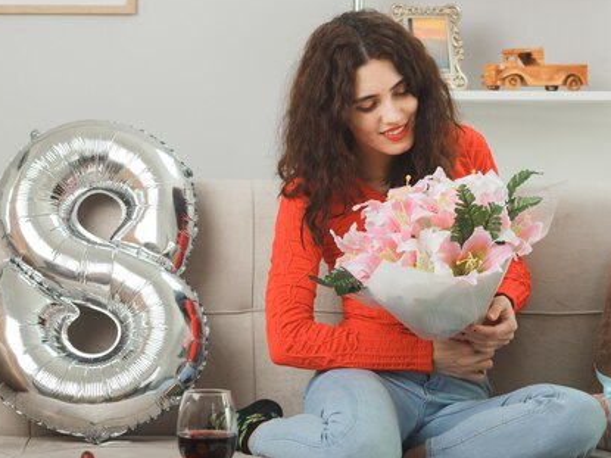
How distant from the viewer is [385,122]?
2.42 m

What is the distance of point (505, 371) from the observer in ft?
8.54

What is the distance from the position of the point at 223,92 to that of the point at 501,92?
0.83 m

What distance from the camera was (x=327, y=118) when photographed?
8.17ft

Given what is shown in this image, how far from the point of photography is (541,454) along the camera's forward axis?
2161 millimetres

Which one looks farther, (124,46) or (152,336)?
(124,46)

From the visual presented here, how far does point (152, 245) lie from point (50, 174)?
0.84 ft

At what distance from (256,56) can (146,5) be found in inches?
14.0

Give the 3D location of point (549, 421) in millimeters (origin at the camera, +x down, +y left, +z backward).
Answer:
(323, -409, -2151)

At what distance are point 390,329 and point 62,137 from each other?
792mm

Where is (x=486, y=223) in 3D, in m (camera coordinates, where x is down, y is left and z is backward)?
(-0.01, -0.27, -1.93)

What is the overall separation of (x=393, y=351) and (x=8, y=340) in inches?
29.7

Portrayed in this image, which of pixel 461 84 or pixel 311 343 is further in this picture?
pixel 461 84

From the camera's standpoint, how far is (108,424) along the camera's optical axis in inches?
98.4

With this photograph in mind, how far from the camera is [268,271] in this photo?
2631 mm

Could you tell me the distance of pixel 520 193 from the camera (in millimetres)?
2533

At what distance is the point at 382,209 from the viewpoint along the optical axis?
6.53ft

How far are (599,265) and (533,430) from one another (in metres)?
0.58

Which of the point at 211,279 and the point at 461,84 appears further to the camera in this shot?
the point at 461,84

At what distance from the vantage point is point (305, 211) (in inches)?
97.4

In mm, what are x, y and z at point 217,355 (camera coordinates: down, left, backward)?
(259, 180, -2648)
